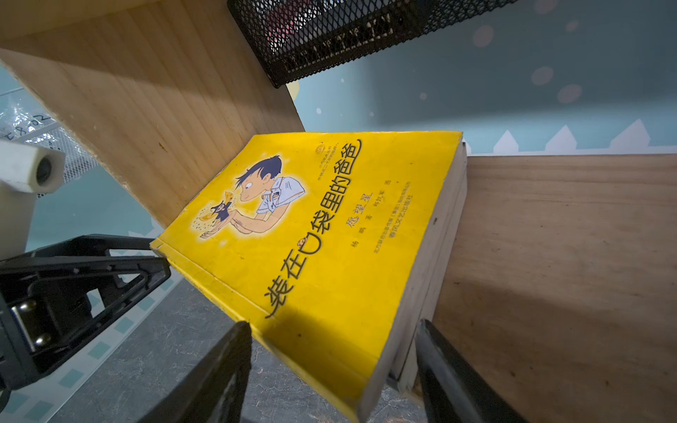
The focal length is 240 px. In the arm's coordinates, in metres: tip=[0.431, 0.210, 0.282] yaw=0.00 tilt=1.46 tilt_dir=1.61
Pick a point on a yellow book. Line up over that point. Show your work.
Yellow book: pixel (309, 240)
Where the gripper would land: (329, 337)
Error right in the picture ≈ -0.009 m
Error up in the picture ≈ 0.048 m
Picture right, in the arm's axes = (cos(yaw), sin(yaw)) = (cos(0.00), sin(0.00)) = (1.000, 0.000)
Picture up, in the arm's axes = (-sin(yaw), cos(yaw)) = (0.000, 1.000)
Move = error right × picture right + error up × picture up = -0.009 × (1.000, 0.000) + 0.048 × (0.000, 1.000) = (-0.009, 0.048) m
New position = tip + move = (0.431, 0.210) + (-0.009, 0.048) = (0.422, 0.258) m
Distance to move = √((-0.009)² + 0.048²) = 0.049 m
Lined up before the move (within 0.02 m)? 0.049 ≥ 0.02, so no
